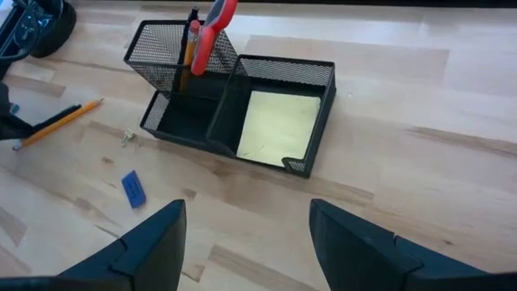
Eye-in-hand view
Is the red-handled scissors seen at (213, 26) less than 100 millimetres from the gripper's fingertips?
no
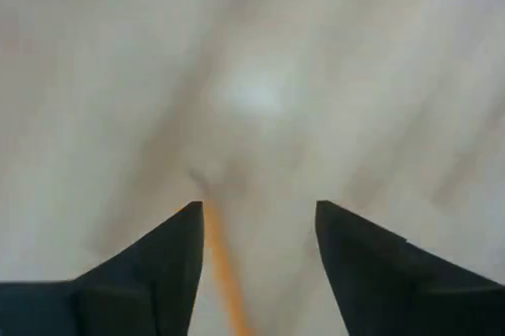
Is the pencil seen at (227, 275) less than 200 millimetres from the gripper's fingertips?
yes
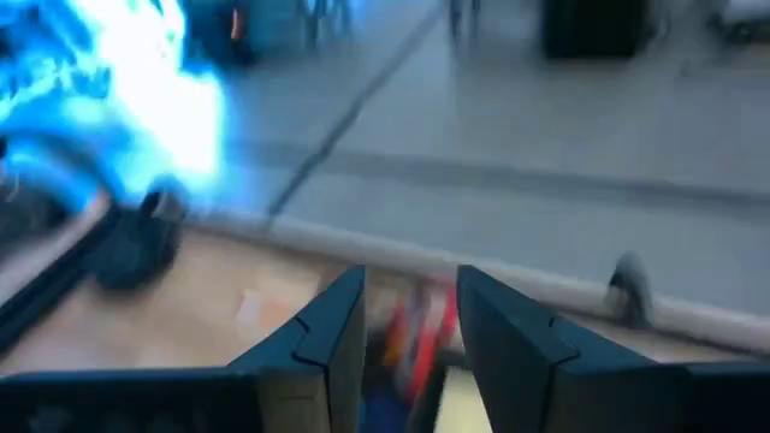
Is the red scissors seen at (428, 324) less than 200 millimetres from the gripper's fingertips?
no
